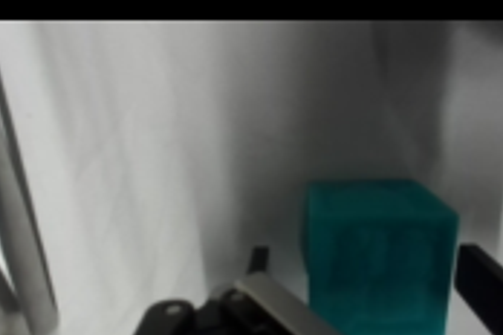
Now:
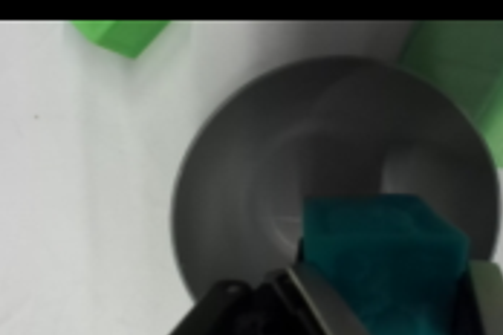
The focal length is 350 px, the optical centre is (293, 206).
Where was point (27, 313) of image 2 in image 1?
[126, 136]
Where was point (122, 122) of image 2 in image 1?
out of view
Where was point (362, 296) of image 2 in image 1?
moved
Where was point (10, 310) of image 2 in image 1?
[100, 134]
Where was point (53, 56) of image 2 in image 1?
out of view
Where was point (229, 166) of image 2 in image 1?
out of view
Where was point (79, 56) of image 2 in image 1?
out of view
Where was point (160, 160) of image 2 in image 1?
out of view
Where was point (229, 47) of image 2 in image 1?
out of view
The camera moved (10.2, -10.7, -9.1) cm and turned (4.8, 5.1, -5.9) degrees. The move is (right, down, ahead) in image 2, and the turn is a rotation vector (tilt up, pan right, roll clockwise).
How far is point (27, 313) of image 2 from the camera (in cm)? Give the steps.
Match in image 1: (126, 136)
Lens distortion: small
Without the rotation = (126, 136) rotated by (-4.8, -5.1, 5.9) degrees = (96, 145)
Parallax in y = 145 - 313 = -168 px
Pixels from centre = 145 - 206 = -61 px
Depth = (focal length × move down - pixels from centre × move ahead) / parallax = (350 × (-10.7) - (-61) × (-9.1)) / (-168) = (-3745 - 555.1) / (-168) = -4300.1 / (-168) = 25.6 cm
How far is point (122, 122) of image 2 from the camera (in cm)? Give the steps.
Match in image 1: out of view, so can't triangulate
Depth ≈ 23.1 cm
